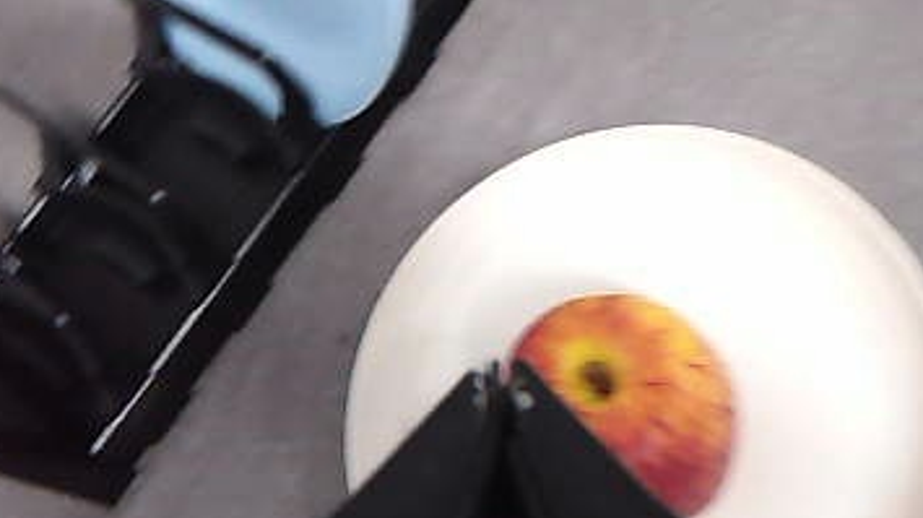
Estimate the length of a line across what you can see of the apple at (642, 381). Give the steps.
True size ≈ 7.0 cm
Endpoints: (561, 305), (728, 462)
Size in pixels = √((728 − 561)² + (462 − 305)²) = 229 px
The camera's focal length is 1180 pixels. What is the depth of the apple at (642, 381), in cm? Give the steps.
Distance from the camera = focal length × true size / size in pixels = 1180 × 7.0 / 229 = 36.1 cm
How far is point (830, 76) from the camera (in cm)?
45.4
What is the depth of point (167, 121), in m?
0.53
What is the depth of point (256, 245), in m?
0.48
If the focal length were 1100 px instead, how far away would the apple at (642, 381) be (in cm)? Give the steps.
Distance from the camera = focal length × true size / size in pixels = 1100 × 7.0 / 229 = 33.6 cm
